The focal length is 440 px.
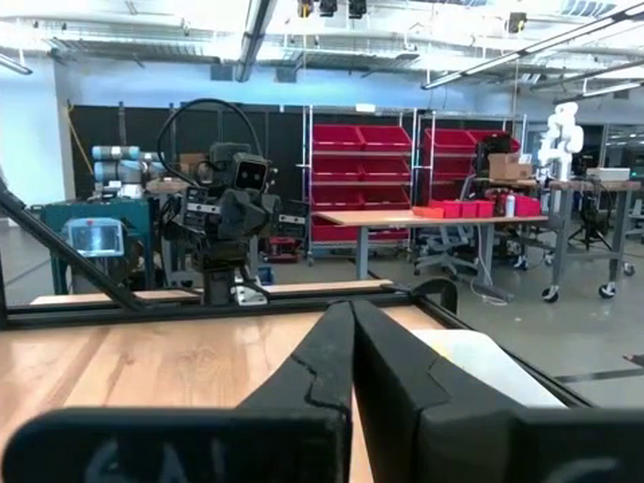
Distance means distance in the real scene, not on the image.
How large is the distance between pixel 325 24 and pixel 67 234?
3.678 m

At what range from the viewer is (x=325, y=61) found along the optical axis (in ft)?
17.103

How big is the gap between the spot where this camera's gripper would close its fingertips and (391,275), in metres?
4.170

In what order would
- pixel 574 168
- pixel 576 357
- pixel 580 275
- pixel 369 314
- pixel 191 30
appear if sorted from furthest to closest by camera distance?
pixel 191 30
pixel 580 275
pixel 574 168
pixel 576 357
pixel 369 314

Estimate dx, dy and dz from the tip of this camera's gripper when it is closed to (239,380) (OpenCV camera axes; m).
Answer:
(-0.109, 0.152, 0.422)

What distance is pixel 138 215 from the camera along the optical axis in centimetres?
259.0

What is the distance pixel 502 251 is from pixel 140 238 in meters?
3.543

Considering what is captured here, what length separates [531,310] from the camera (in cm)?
332.3

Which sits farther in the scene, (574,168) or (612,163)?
(612,163)

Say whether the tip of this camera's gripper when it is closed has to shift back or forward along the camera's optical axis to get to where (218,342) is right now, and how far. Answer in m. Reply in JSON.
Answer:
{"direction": "forward", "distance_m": 0.528}

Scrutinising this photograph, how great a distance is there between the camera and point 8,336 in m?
0.644

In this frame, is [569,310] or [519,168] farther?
[519,168]

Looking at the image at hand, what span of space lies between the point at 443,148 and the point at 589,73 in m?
2.307

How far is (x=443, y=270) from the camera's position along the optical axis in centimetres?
439.4

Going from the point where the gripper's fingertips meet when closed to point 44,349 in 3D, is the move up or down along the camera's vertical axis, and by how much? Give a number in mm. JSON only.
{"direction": "down", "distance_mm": 135}

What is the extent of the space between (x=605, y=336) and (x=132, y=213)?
3093mm

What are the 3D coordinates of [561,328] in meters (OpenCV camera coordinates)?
(1.612, 0.584, 2.972)

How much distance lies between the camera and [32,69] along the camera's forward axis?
483.5 centimetres

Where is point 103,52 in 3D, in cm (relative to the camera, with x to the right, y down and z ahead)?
(-255.7, -220.8, 496.3)

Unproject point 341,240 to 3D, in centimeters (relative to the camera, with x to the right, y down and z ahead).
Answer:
(20.6, -0.7, 476.3)

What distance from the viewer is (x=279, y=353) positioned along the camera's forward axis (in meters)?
0.607

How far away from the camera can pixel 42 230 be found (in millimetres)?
652

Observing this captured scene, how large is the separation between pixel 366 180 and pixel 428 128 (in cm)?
90.4

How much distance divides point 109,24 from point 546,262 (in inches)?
209.89

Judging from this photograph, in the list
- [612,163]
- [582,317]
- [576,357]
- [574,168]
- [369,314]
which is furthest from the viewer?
[612,163]

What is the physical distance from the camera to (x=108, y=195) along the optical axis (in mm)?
2653

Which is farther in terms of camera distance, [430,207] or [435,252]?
[435,252]
